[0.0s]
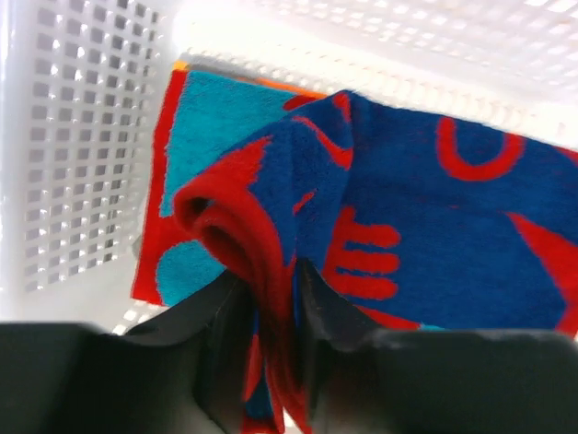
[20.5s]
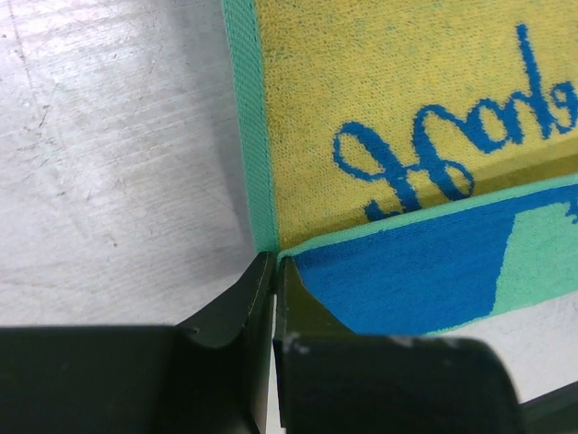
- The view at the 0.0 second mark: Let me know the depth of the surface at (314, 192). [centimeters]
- Somewhere near 15.7 cm.
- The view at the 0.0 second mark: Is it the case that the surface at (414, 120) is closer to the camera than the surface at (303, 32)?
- yes
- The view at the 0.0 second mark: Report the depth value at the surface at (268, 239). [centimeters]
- It's 10.7 cm away.
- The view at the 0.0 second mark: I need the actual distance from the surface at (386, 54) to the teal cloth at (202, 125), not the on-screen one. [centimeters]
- I get 13.0 cm.
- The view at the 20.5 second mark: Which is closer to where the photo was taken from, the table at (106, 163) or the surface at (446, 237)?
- The table at (106, 163), I think.
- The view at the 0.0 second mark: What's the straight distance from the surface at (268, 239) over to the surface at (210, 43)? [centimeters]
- Around 17.9 cm, point to point.
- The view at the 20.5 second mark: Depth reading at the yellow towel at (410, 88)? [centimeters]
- Somewhere near 13.9 cm.
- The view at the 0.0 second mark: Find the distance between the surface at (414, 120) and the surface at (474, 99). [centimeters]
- About 9.8 cm, straight-line.
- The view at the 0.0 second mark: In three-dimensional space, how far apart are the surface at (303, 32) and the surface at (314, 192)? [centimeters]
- Best guess: 12.7 cm.
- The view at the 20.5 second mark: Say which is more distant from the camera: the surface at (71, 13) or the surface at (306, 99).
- The surface at (306, 99) sits farther back.
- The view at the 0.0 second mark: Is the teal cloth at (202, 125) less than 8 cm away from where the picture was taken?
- no
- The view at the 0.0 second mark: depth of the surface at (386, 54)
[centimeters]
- Maybe 23.4 cm.
